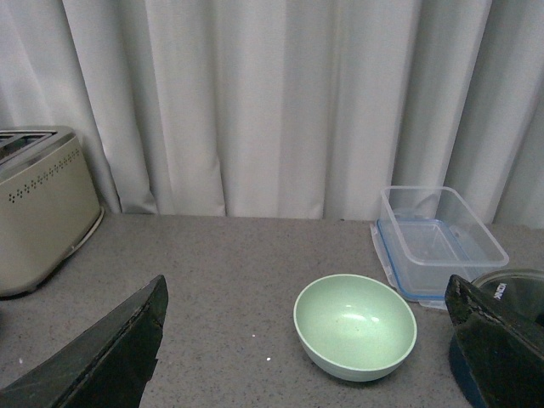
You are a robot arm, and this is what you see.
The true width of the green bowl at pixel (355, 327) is 13.4 cm.
